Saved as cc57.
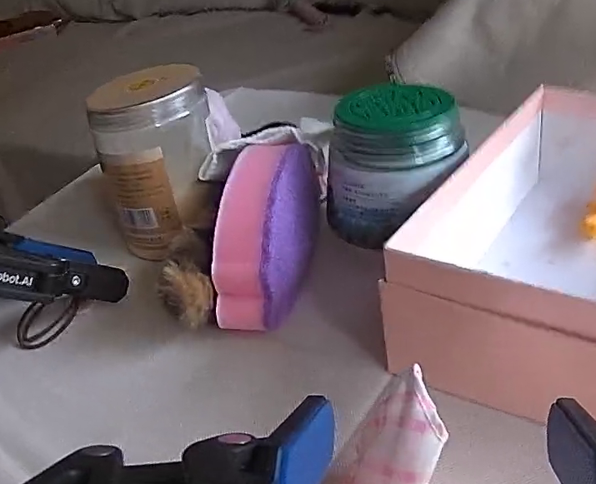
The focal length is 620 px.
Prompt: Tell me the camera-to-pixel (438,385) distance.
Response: 24.8 cm

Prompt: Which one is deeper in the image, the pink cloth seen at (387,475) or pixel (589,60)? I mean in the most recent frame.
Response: pixel (589,60)

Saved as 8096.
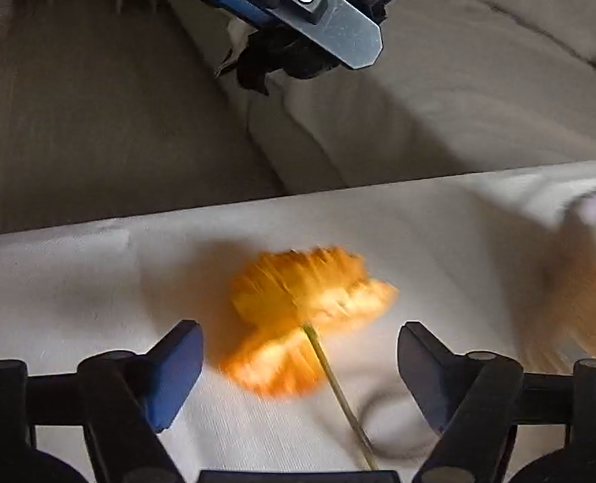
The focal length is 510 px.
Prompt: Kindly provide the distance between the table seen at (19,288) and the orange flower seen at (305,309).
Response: 12.5 cm

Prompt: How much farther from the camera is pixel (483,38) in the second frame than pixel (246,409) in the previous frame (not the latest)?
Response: 56.0 cm

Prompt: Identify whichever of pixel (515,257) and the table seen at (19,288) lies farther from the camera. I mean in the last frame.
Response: pixel (515,257)

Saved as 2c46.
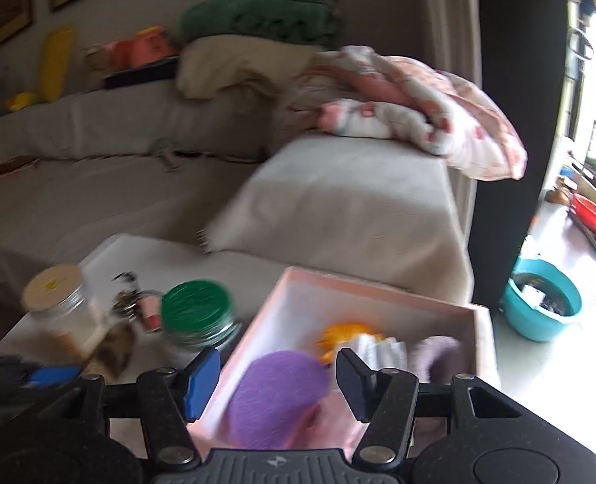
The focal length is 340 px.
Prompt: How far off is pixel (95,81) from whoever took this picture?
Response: 110.6 cm

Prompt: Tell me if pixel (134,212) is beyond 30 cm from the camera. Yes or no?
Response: yes

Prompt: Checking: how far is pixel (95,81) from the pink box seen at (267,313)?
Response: 135.0 cm

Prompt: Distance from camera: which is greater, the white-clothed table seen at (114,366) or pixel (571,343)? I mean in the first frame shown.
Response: the white-clothed table seen at (114,366)

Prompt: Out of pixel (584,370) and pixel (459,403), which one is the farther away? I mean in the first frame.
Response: pixel (459,403)

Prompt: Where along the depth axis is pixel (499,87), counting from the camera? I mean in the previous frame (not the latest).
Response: 66.0 cm

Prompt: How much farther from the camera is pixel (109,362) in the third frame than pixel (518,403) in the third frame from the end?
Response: 5.1 cm

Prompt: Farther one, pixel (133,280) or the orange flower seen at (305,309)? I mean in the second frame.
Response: pixel (133,280)

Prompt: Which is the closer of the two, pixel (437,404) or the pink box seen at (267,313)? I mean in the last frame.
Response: pixel (437,404)

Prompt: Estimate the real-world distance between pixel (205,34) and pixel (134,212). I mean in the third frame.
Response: 59.3 cm

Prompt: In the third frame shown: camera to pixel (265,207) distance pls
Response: 39.9 cm

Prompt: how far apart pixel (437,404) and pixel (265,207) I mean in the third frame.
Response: 33.7 cm

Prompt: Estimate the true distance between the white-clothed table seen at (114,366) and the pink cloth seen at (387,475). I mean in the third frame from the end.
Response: 18.6 cm

